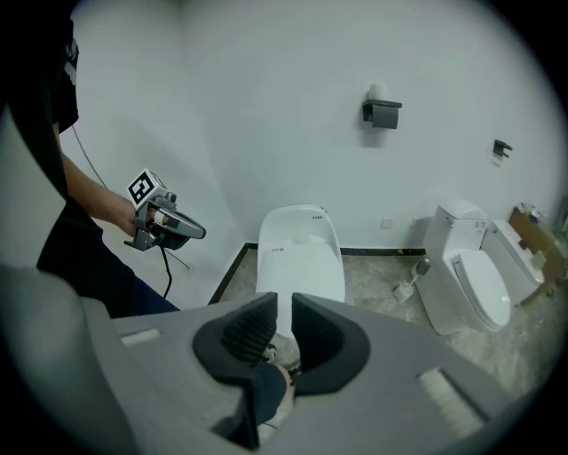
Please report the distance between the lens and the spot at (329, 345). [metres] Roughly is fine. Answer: 0.06 metres.
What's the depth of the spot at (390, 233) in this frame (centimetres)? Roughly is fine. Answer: 90 centimetres.
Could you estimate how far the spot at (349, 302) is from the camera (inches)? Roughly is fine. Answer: 32 inches.
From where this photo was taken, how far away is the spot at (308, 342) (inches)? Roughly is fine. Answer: 3 inches.
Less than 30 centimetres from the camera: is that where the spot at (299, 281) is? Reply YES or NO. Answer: NO.
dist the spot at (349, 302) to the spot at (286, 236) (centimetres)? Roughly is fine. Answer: 65 centimetres.
